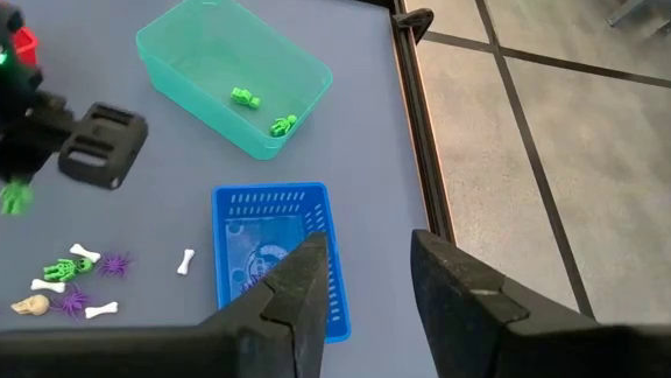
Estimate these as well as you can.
**Question:** Which has the larger depth value, point (669, 198) or point (51, 214)? Reply in plain English.
**Answer:** The farther one is point (669, 198).

**Question:** Which has the larger depth value, point (467, 160) or point (289, 93)? Reply in plain English.
**Answer:** The farther one is point (467, 160).

**Question:** Which has the larger depth value, point (570, 257) or point (248, 26)? Reply in plain English.
**Answer:** The farther one is point (570, 257).

**Question:** Need depth of point (617, 298) from the camera. Reply in plain English.
**Answer:** Point (617, 298) sits about 1.64 meters away.

**Question:** Please give distance of point (289, 93) from point (570, 257). Reply in plain English.
**Answer:** My estimate is 1.64 meters.

**Question:** Kindly provide the distance between point (617, 298) and point (467, 160). Reply in plain English.
**Answer:** approx 0.88 meters

